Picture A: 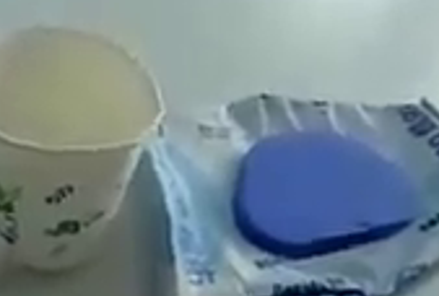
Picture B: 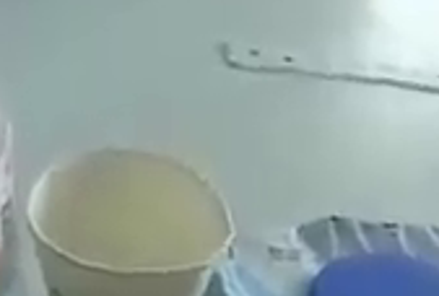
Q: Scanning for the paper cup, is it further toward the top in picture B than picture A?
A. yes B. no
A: B
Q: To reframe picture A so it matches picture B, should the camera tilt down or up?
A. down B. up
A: B
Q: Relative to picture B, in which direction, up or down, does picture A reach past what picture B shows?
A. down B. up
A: A
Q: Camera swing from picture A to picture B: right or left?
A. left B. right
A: A
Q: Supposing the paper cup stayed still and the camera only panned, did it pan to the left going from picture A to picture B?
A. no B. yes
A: B
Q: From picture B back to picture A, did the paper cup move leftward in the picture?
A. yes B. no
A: A
